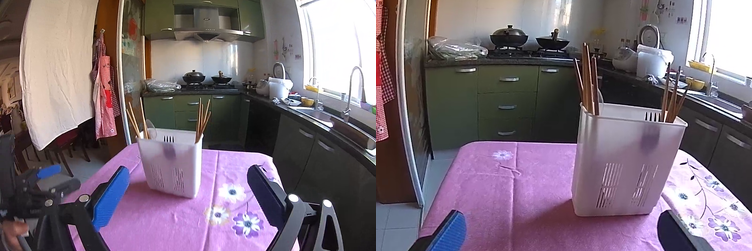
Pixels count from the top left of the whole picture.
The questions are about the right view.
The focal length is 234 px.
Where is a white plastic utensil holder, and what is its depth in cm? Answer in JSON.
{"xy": [627, 165], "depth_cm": 29.8}
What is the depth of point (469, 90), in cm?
160.4
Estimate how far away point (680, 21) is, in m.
1.48
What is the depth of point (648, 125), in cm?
27.2
